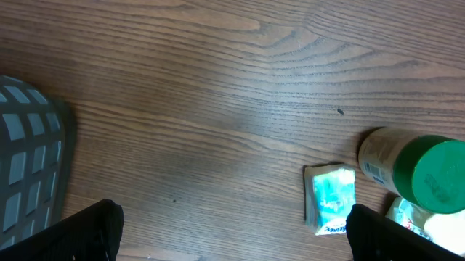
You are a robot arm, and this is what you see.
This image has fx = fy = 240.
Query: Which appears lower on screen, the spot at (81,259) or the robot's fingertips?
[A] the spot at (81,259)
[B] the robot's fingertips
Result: [A] the spot at (81,259)
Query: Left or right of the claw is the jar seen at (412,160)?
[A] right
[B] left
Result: [A] right
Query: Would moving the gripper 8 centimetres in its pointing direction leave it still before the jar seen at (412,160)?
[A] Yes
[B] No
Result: [A] Yes
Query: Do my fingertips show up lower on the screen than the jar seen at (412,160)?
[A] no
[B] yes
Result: [B] yes
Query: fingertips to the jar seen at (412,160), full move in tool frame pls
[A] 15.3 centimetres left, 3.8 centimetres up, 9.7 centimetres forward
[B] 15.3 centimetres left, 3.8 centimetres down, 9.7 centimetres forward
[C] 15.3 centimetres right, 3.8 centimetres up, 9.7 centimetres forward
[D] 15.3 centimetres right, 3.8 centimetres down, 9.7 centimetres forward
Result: [D] 15.3 centimetres right, 3.8 centimetres down, 9.7 centimetres forward
